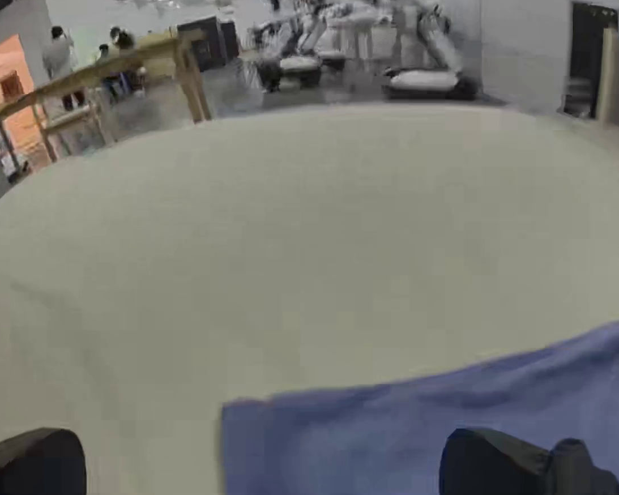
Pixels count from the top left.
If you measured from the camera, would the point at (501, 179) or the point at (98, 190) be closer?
The point at (501, 179).
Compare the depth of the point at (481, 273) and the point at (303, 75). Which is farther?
The point at (303, 75).
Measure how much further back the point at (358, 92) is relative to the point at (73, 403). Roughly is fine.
293 centimetres.
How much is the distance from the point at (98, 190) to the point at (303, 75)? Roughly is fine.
322 centimetres.
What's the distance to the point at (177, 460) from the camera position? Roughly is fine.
14 centimetres.
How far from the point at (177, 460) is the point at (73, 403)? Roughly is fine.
9 centimetres.
